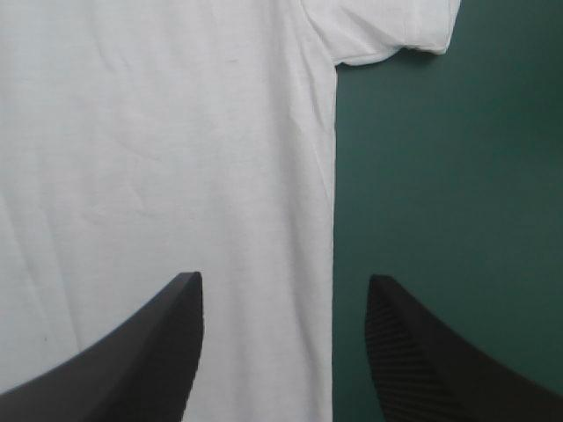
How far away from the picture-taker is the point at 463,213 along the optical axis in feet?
0.813

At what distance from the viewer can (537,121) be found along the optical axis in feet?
0.827

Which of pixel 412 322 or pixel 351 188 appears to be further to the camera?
pixel 351 188

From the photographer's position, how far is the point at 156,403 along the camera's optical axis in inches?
3.27

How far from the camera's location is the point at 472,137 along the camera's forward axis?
0.816ft

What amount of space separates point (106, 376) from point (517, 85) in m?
0.260

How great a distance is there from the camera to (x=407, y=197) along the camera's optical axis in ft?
0.806

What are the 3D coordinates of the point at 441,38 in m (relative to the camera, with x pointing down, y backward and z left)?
(-0.083, -0.238, -0.087)

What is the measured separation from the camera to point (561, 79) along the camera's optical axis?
25.4cm

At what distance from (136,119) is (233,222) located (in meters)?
0.076

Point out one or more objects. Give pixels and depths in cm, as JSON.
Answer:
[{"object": "sleeve", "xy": [396, 27], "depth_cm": 23.7}, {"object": "T-shirt", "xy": [158, 131], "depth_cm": 23.5}]

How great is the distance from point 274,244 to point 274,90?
8.4 centimetres

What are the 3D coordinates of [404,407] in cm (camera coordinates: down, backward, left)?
(4.5, -9.2, -2.6)

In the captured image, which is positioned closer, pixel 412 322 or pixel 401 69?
pixel 412 322

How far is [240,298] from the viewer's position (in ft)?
0.770

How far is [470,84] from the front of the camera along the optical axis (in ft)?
0.818

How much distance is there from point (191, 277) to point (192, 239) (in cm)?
12.2
